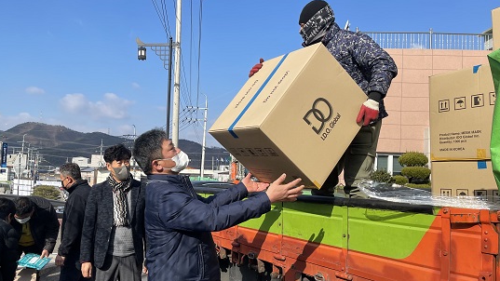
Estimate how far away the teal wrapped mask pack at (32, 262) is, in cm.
499.8
